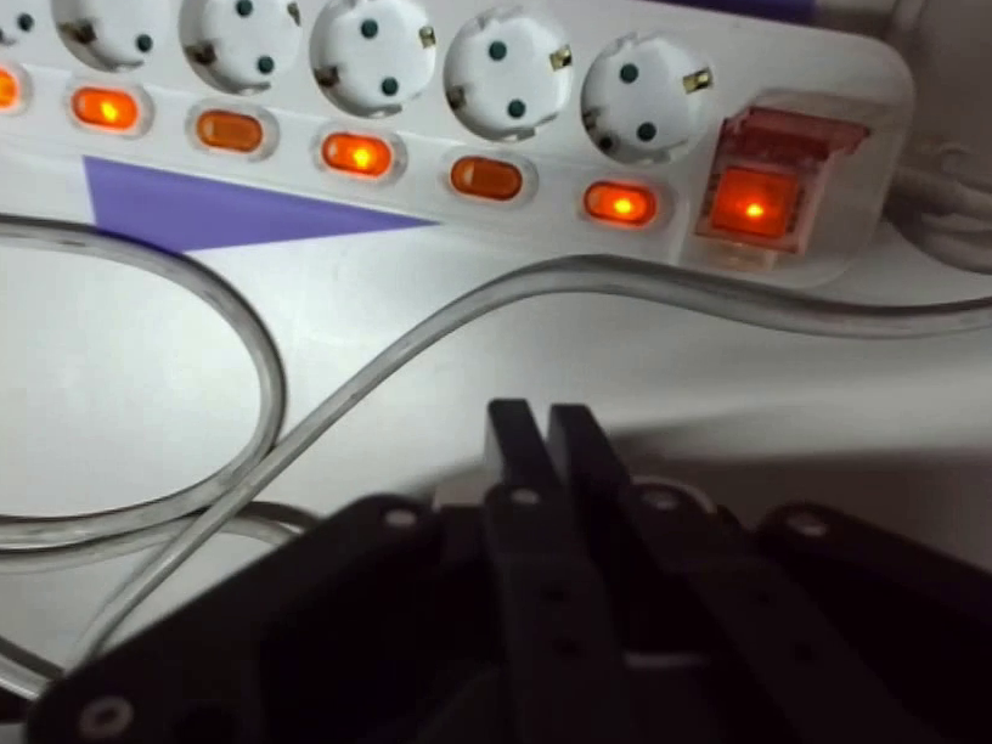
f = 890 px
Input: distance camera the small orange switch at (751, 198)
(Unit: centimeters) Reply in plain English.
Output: The camera is separated from the small orange switch at (751, 198) by 27.1cm.
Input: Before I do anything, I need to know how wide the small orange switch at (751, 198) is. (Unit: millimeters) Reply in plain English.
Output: The estimated width of the small orange switch at (751, 198) is 24mm.
